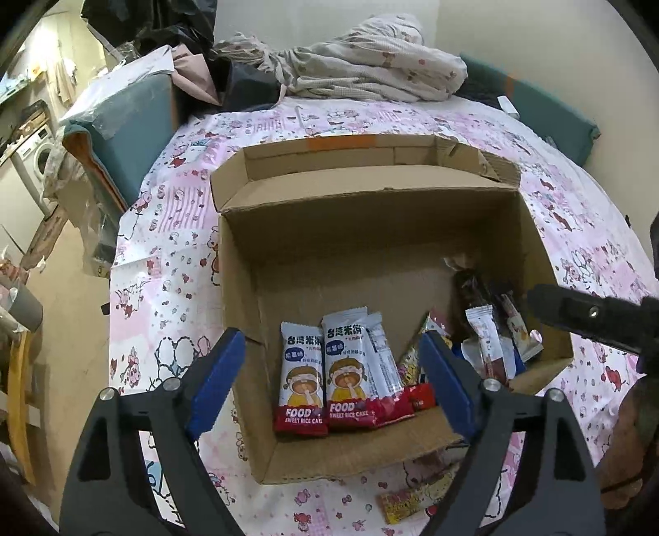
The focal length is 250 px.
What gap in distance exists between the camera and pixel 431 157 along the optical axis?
0.344m

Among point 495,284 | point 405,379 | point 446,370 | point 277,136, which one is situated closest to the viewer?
point 446,370

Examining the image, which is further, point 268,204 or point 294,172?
point 294,172

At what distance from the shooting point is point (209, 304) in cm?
26.8

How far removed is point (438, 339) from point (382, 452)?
0.095 metres

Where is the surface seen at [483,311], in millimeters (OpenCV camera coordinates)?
(142, 44, 204)

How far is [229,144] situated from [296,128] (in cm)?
18.0

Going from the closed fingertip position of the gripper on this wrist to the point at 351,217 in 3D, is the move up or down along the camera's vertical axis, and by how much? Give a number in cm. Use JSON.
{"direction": "up", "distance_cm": 7.3}

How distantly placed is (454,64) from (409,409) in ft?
3.642

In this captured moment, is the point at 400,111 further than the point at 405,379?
Yes

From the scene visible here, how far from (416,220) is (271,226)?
0.132 metres

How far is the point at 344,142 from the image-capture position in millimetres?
319

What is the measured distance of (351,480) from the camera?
0.548 ft

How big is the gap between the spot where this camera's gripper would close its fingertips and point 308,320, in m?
0.112

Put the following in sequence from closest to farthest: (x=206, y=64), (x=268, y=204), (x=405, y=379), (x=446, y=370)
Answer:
(x=446, y=370), (x=268, y=204), (x=405, y=379), (x=206, y=64)

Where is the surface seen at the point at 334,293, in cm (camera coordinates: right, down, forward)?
(0.3, 2.9, 25.2)

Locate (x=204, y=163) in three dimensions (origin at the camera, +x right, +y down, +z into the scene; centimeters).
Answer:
(-24.0, -19.1, 40.9)

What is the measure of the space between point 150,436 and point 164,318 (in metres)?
0.145

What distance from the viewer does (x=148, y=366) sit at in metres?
0.216

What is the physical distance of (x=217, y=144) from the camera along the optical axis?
1.522 ft

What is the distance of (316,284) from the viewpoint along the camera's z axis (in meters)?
0.255

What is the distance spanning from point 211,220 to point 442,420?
1.244ft

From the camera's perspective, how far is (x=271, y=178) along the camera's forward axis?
29.2 centimetres

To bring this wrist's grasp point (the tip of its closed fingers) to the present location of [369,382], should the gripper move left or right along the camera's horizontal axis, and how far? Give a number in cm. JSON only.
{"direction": "right", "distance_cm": 3.2}

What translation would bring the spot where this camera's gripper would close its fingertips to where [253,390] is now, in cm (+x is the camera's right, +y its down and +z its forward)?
(-5.5, 5.5, 2.8)

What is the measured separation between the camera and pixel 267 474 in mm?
112

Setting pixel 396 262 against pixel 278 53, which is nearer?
pixel 396 262
